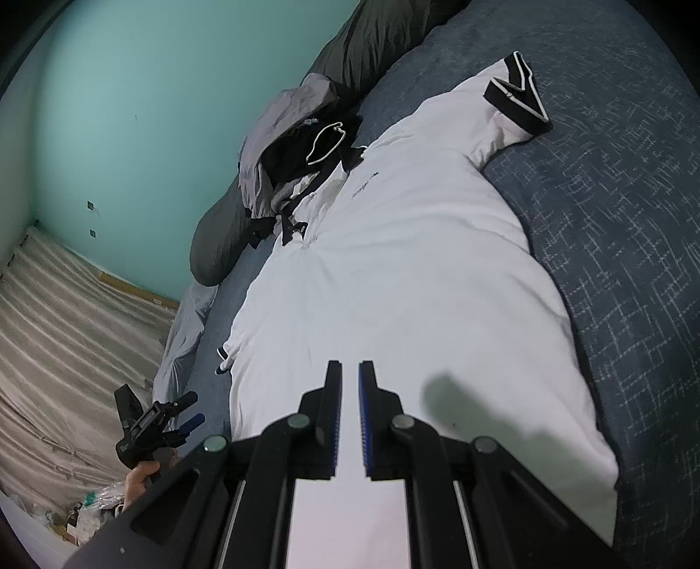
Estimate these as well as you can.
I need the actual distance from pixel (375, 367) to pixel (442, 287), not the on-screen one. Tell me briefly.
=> Best guess: 7.0 cm.
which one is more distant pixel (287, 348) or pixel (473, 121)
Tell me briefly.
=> pixel (287, 348)
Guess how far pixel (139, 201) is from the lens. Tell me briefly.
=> Somewhere near 117.6 cm.
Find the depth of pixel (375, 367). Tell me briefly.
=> It's 18.0 cm away.
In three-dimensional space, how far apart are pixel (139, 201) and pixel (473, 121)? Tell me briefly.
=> Roughly 174.9 cm in a straight line.
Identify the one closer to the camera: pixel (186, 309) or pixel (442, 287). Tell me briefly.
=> Pixel (442, 287) is nearer the lens.
